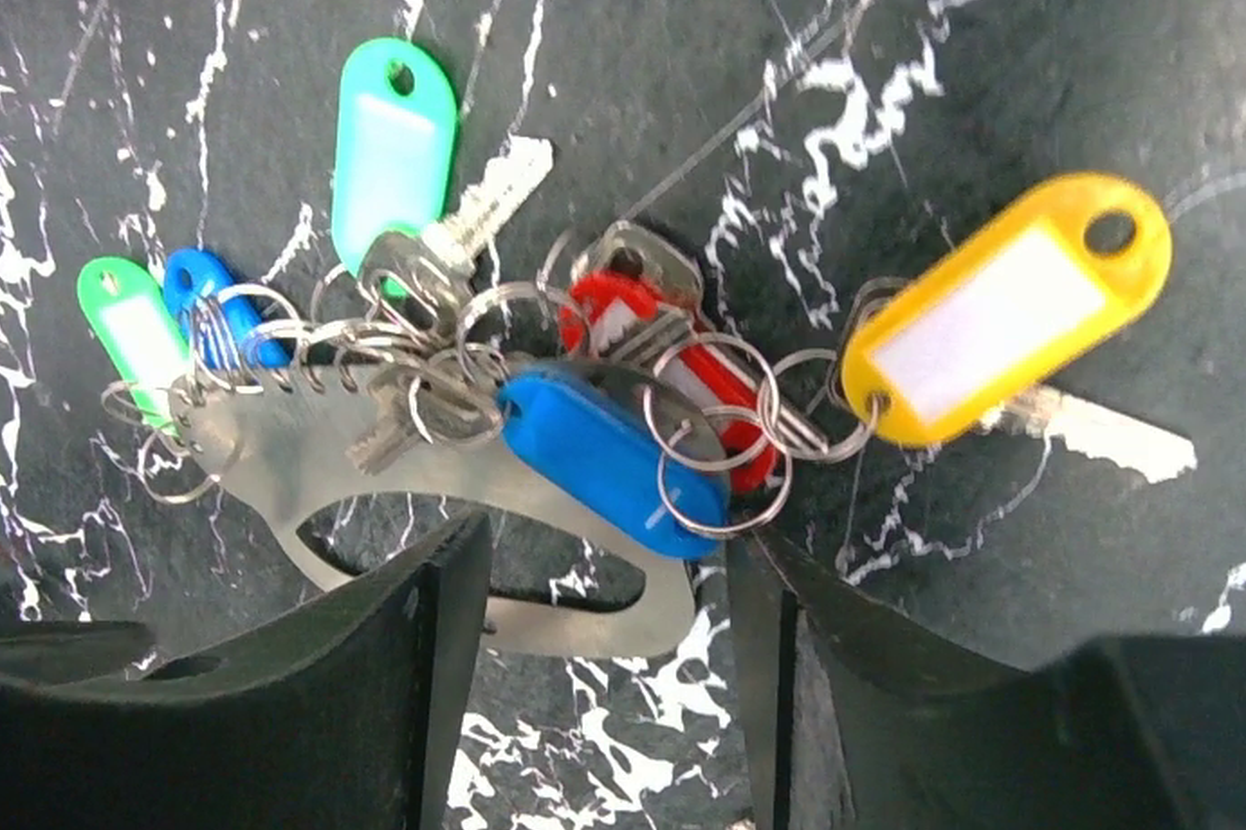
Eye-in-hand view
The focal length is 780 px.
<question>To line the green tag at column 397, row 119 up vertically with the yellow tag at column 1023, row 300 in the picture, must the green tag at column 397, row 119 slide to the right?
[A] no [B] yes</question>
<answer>B</answer>
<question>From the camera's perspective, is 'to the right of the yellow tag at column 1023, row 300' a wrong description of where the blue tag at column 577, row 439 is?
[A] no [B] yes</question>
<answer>B</answer>
